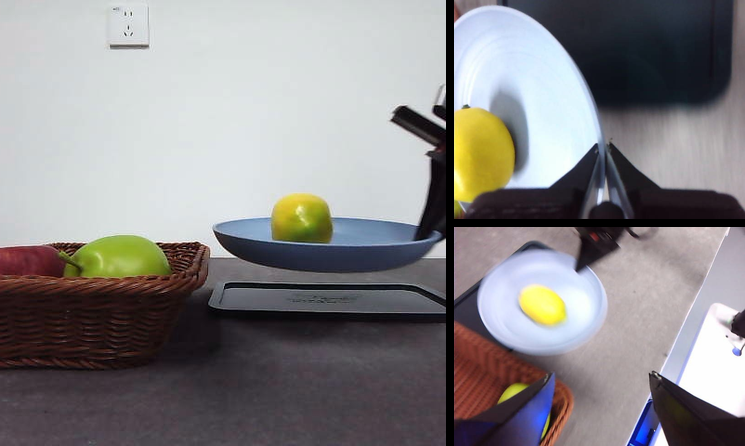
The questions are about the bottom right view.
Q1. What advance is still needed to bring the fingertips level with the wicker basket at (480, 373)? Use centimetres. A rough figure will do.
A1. 19 cm

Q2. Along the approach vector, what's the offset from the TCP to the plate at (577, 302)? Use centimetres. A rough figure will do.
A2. 28 cm

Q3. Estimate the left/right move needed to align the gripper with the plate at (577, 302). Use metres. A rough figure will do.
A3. left: 0.05 m

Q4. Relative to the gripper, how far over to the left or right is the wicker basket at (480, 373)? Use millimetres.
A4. left: 206 mm

